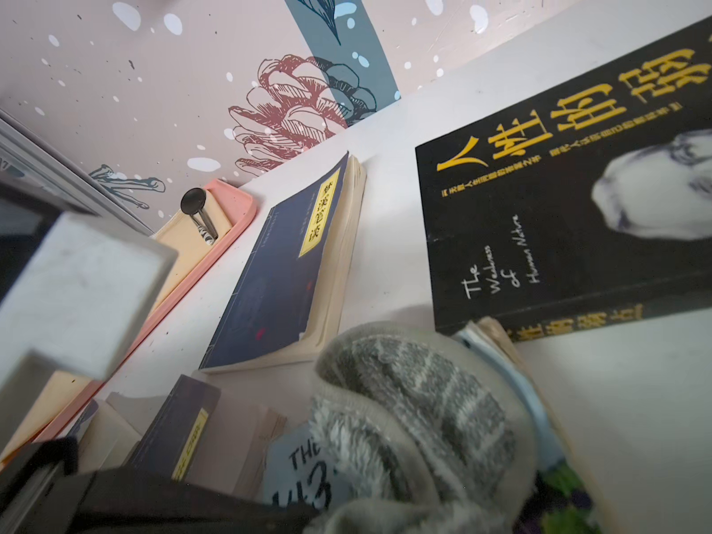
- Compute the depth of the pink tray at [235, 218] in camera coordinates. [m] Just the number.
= 0.434
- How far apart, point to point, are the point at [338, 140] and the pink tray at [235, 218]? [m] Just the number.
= 0.180
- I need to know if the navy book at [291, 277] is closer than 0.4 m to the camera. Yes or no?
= yes
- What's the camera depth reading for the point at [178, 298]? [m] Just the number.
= 0.344
